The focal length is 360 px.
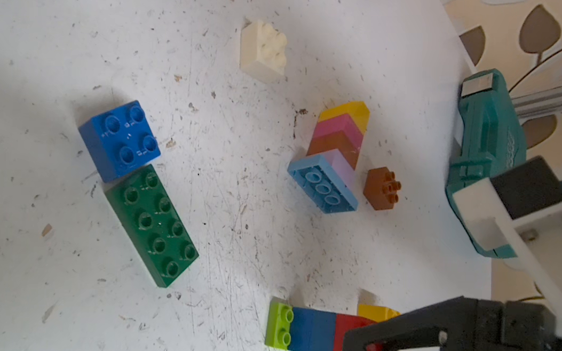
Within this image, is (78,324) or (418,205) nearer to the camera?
(78,324)

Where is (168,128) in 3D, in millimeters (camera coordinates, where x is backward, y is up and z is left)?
(-226, 29, 74)

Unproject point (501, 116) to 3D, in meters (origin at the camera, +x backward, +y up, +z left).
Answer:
(-0.685, 0.082, -0.339)

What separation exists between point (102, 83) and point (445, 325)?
0.224m

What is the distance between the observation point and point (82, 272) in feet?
0.550

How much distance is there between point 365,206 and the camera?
413 millimetres

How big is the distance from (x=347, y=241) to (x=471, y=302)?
178mm

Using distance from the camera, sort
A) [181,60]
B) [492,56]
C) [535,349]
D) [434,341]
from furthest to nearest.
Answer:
[492,56]
[181,60]
[434,341]
[535,349]

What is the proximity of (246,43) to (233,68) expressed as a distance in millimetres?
21

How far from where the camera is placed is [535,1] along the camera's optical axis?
0.727 metres

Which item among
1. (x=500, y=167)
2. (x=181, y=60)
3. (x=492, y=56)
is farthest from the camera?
(x=492, y=56)

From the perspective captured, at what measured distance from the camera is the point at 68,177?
0.557 feet

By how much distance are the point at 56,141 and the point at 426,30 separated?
58.8cm

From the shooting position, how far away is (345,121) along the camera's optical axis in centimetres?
33.9

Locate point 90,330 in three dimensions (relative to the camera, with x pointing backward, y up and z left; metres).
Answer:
(-0.166, -0.077, 0.101)

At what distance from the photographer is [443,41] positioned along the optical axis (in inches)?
27.09

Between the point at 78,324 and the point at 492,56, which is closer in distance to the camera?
the point at 78,324

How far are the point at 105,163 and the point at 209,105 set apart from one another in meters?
0.099

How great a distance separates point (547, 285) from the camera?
20.4 centimetres

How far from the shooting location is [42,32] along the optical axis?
172 millimetres

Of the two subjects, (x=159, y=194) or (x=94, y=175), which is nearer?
(x=94, y=175)

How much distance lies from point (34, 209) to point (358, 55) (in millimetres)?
381

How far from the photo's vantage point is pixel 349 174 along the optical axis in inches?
13.13
